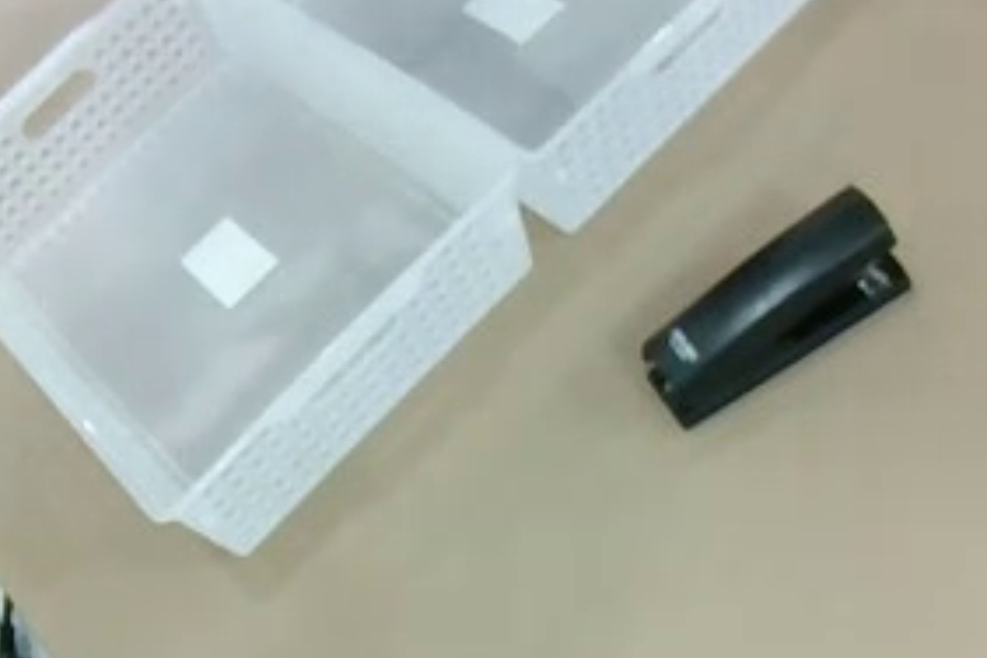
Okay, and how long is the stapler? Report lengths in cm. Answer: 11.6
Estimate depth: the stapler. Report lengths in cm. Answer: 49.7
